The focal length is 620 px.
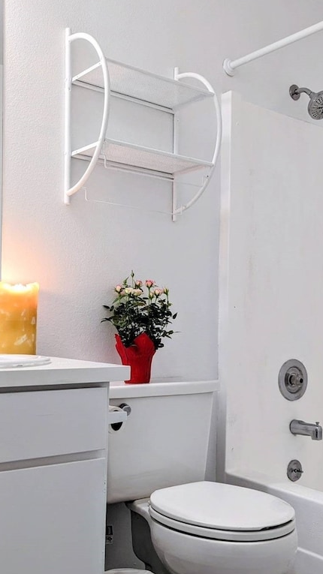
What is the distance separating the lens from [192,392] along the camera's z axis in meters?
1.90

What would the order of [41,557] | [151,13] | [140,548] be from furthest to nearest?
1. [151,13]
2. [140,548]
3. [41,557]

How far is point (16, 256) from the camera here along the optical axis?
6.07ft

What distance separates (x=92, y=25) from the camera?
2064mm

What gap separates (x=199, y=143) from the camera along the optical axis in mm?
2349

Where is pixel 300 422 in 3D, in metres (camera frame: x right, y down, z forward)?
(0.53, 0.52, 2.36)

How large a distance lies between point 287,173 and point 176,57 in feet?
1.95

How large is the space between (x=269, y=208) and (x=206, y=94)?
50 centimetres

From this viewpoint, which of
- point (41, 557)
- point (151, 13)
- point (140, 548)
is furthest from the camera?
point (151, 13)

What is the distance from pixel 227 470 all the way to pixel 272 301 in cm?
66

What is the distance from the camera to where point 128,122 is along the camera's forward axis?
2.15 meters

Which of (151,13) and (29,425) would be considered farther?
(151,13)

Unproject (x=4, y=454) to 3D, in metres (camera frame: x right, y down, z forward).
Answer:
(-0.31, 0.33, 1.24)

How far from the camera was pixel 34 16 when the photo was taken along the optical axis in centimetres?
193

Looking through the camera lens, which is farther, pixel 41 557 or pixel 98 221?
pixel 98 221

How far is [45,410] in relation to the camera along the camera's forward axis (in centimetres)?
130

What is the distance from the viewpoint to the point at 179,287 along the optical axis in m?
2.26

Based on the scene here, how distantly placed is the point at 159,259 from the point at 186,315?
0.23 meters

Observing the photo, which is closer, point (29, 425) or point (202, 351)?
point (29, 425)

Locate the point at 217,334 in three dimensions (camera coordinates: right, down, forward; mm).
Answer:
(212, 179, 2348)

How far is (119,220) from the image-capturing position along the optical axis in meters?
2.10

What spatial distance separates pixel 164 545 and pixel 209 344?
0.92 metres

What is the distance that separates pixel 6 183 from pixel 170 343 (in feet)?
2.58
